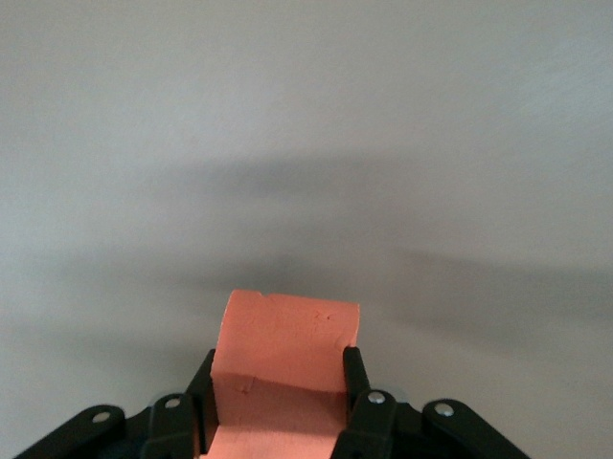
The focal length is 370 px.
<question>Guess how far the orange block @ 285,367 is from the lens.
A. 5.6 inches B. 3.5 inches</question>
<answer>A.</answer>
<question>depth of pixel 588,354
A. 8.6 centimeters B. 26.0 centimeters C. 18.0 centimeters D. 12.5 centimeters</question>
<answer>B.</answer>
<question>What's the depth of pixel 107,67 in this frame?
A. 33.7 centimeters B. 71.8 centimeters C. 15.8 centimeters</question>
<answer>A.</answer>
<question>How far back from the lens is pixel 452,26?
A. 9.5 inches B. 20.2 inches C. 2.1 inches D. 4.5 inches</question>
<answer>A.</answer>
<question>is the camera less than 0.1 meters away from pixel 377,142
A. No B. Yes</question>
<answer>A.</answer>
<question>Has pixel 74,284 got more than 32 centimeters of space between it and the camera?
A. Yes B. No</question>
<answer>A.</answer>
